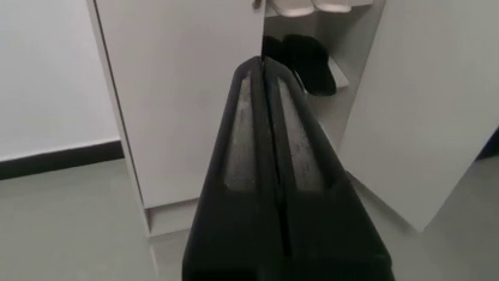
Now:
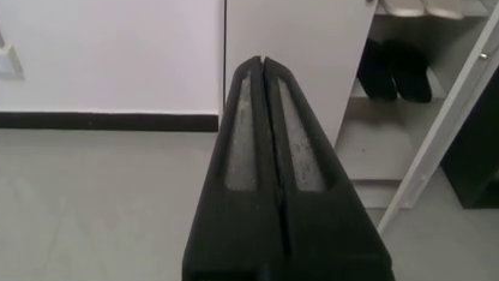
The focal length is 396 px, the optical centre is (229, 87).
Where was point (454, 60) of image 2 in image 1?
[350, 49]
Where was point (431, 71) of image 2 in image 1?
[332, 61]
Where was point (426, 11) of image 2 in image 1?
[316, 8]
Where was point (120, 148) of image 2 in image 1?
[25, 196]
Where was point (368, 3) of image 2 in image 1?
[256, 9]
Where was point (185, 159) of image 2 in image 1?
[101, 193]
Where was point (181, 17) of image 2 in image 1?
[66, 44]
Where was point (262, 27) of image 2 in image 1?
[147, 50]
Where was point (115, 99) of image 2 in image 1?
[9, 143]
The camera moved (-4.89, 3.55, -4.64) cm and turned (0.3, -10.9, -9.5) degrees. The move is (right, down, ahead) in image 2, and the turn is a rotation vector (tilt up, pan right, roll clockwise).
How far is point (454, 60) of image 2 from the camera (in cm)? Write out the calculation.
Match in image 1: (350, 49)
Lens distortion: small
With the camera's turn undone = (350, 49) rotated by (-0.3, 10.9, 9.5) degrees = (443, 77)
Shift in y = 77 − 60 = 17 px
Pixels from centre = 77 − 87 = -10 px
Depth = (focal length × move down − pixels from centre × move ahead) / shift = (396 × 3.55 − (-10) × (-4.64)) / 17 = (1405.8 − 46.4) / 17 = 1359.4 / 17 = 80.0 cm
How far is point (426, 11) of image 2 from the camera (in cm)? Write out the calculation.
Match in image 1: (316, 8)
Lens distortion: small
With the camera's turn undone = (316, 8) rotated by (-0.3, 10.9, 9.5) degrees = (412, 28)
Shift in y = 28 − 11 = 17 px
Pixels from centre = 28 − 87 = -59 px
Depth = (focal length × move down − pixels from centre × move ahead) / shift = (396 × 3.55 − (-59) × (-4.64)) / 17 = (1405.8 − 273.76) / 17 = 1132.04 / 17 = 66.6 cm
